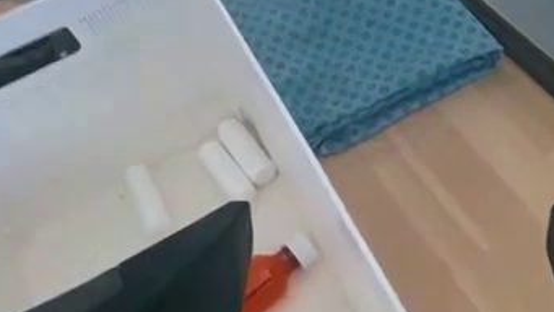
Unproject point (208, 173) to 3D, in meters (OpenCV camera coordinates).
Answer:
(-0.066, 0.017, 0.545)

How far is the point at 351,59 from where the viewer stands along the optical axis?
0.543 meters

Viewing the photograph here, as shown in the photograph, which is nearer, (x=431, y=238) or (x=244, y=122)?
(x=431, y=238)

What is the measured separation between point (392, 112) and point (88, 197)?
0.323 metres

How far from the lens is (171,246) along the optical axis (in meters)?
0.089

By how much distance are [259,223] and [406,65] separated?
0.215 m

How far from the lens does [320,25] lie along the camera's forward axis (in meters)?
0.569

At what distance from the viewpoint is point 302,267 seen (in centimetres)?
47.2

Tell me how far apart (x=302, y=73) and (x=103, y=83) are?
193 mm

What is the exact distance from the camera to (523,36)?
1.712ft

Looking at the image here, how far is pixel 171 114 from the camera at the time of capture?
529mm

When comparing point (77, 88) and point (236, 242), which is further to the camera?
point (77, 88)

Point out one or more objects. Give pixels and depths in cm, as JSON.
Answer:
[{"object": "red-brown bottle", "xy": [265, 280], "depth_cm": 45.2}, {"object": "blue-grey folded cloth", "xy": [356, 25], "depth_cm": 55.7}]

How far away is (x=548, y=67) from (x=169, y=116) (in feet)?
1.257

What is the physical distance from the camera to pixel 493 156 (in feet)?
1.603

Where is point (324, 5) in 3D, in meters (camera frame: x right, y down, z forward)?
(0.054, -0.167, 0.577)

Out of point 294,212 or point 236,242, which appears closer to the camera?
point 236,242

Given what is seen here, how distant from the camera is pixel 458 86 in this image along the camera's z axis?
1.732 feet
